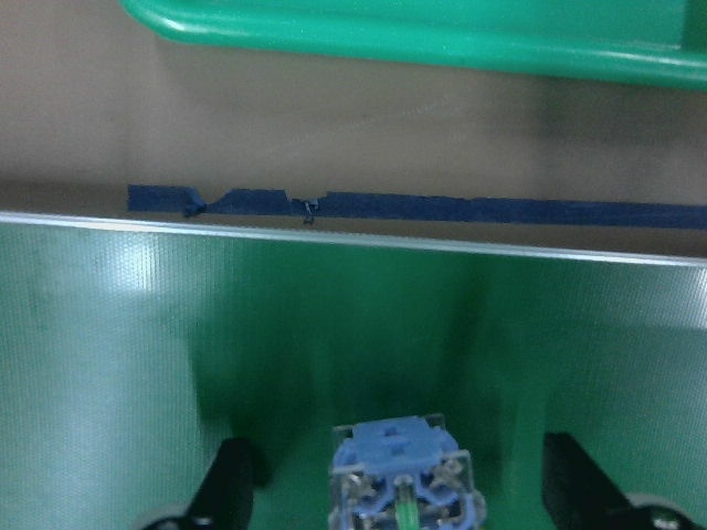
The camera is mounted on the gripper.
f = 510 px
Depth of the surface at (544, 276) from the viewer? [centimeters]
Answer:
Maybe 14.2 centimeters.
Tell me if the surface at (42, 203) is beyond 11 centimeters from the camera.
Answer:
Yes.
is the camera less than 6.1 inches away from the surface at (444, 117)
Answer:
No.
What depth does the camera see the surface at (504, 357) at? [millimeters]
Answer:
Roughly 145 millimeters.
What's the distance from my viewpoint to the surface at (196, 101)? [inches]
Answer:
Roughly 7.6 inches.
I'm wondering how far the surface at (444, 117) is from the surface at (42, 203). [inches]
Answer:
6.2 inches
